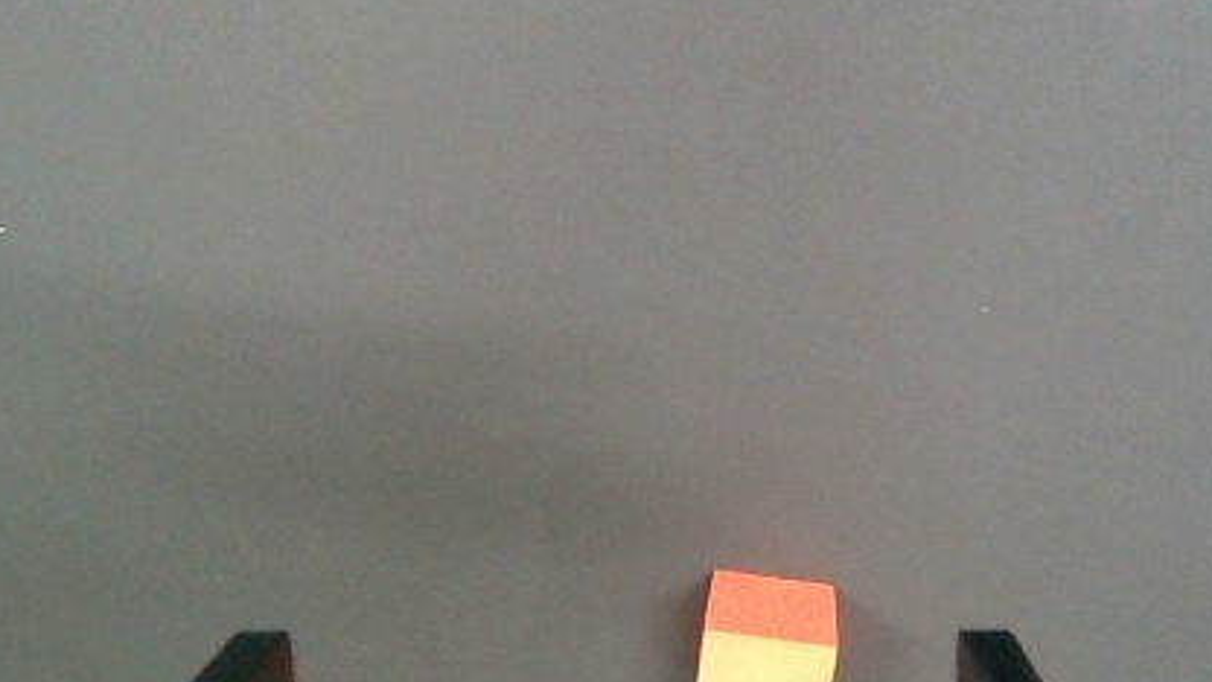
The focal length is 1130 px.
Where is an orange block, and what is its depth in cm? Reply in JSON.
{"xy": [770, 630], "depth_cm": 51.0}
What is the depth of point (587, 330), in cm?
54.6
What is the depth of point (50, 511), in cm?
59.5
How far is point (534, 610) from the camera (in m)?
0.58
